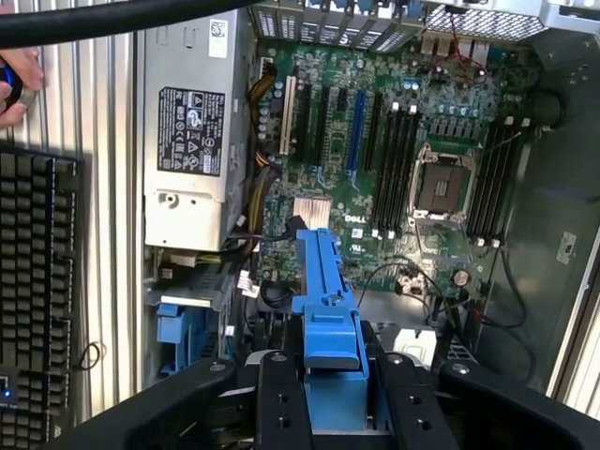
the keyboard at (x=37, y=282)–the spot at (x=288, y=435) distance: 503 millimetres
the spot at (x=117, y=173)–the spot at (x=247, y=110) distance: 202 millimetres
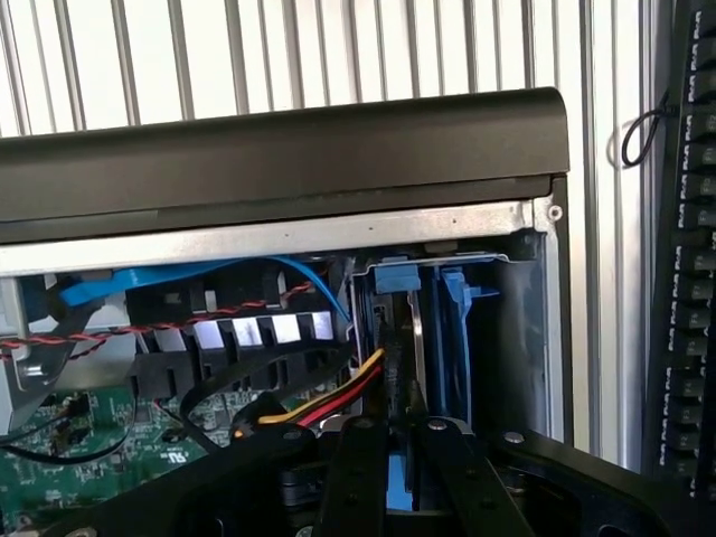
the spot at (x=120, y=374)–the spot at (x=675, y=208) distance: 414 millimetres
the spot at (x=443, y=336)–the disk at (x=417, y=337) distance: 35 millimetres
